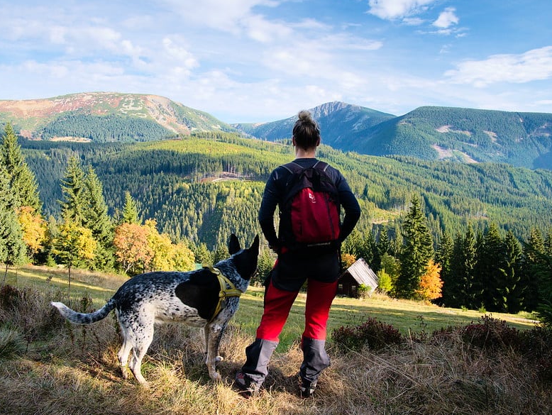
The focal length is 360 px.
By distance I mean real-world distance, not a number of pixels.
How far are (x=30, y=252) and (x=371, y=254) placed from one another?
47537 mm

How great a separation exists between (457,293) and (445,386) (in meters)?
44.8

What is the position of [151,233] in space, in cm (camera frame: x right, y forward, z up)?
(-1538, 4392, -316)

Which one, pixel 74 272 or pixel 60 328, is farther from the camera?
pixel 74 272

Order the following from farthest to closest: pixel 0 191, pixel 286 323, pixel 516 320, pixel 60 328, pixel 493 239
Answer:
pixel 493 239, pixel 0 191, pixel 516 320, pixel 286 323, pixel 60 328

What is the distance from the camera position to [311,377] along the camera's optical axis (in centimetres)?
368

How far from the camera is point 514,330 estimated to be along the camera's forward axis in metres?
5.00

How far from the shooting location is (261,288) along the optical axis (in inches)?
1490

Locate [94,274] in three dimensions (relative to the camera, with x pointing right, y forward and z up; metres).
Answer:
(-15.27, 29.84, -5.66)

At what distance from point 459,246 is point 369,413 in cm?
4650

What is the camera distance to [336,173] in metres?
3.74

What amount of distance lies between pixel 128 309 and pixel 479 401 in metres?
3.51

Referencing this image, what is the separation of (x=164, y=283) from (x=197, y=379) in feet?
3.76

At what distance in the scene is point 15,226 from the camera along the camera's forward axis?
92.8 feet

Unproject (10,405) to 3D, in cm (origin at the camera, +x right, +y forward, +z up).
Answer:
(-220, 296, -165)

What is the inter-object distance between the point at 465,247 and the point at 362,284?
12.9m

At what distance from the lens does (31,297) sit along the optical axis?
585 centimetres

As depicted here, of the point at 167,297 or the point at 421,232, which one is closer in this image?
the point at 167,297

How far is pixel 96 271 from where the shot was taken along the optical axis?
38.0 meters

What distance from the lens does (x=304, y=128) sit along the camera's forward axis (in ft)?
11.9

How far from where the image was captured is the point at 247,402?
3.44 m

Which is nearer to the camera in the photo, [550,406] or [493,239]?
[550,406]

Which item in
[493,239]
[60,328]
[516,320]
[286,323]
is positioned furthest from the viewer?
[493,239]
